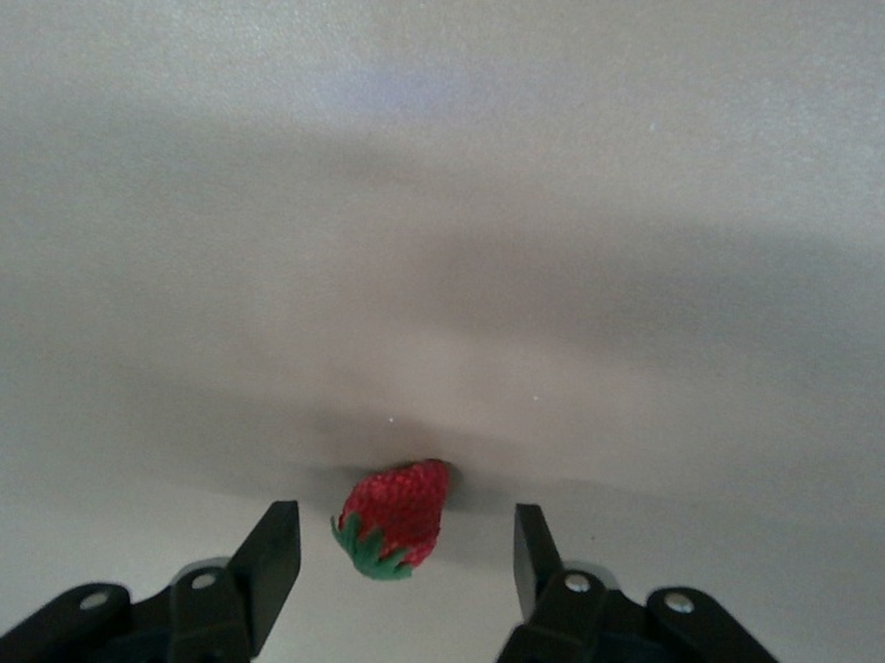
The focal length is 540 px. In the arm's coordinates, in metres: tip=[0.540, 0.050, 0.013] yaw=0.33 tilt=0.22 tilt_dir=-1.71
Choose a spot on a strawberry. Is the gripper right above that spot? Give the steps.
Strawberry: pixel (385, 528)
Spot straight below the gripper: (410, 528)
Offset right in the picture ≈ -0.006 m
Offset up in the picture ≈ 0.003 m
Picture right, in the arm's axes = (cos(yaw), sin(yaw)) = (cos(0.33), sin(0.33)) = (0.946, 0.324)
Picture up, in the arm's axes = (-sin(yaw), cos(yaw)) = (-0.324, 0.946)
Move = offset right × picture right + offset up × picture up = -0.006 × (0.946, 0.324) + 0.003 × (-0.324, 0.946) = (-0.007, 0.001) m
New position = tip + move = (0.540, 0.050) + (-0.007, 0.001) = (0.533, 0.051) m
Length of the move = √((-0.007)² + 0.001²) = 0.007 m
Lined up (within 0.02 m)? 0.007 < 0.02, so yes
